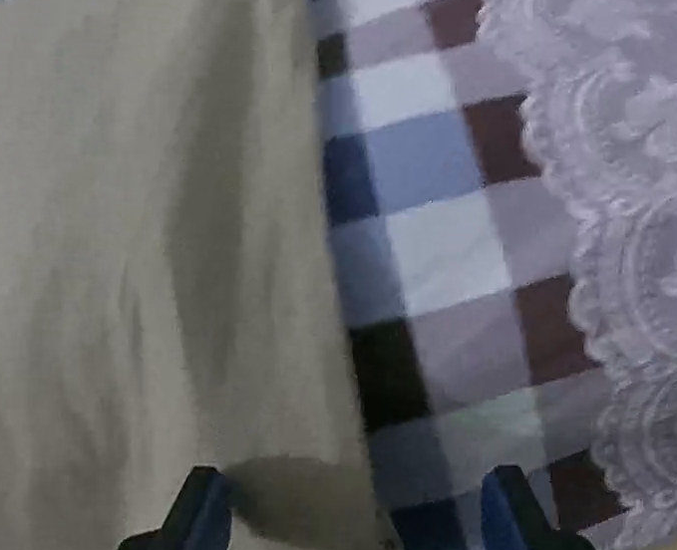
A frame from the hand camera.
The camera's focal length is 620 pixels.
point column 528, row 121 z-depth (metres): 0.151
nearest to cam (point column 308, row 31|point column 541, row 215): point column 541, row 215
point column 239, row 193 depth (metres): 0.163
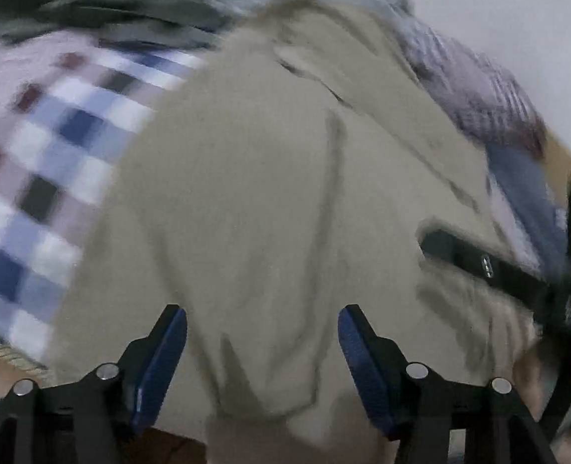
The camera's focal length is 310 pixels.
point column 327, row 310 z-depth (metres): 0.187
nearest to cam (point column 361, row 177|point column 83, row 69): point column 83, row 69
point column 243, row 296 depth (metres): 0.169
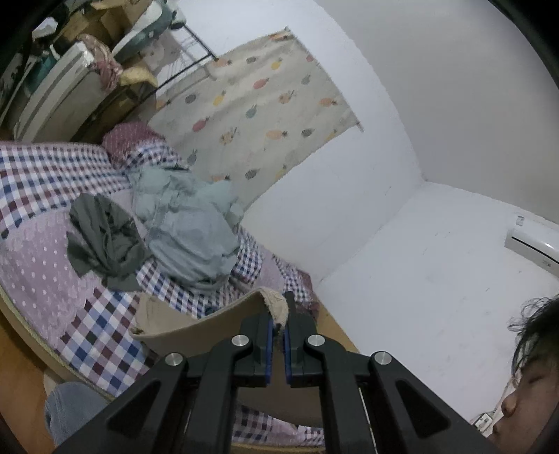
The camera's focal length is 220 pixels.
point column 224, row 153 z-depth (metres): 1.549
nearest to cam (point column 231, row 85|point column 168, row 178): point column 168, row 178
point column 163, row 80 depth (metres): 1.157
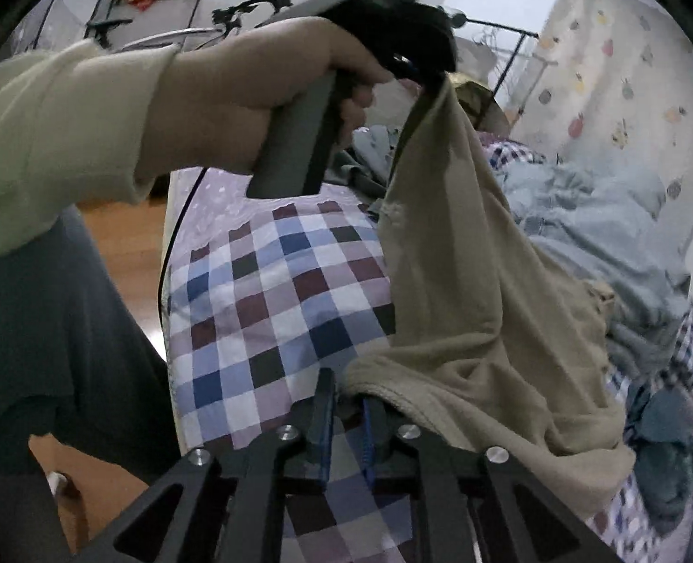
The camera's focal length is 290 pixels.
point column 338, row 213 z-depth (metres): 0.287
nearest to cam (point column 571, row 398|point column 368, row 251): point column 571, row 398
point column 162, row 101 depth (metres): 0.081
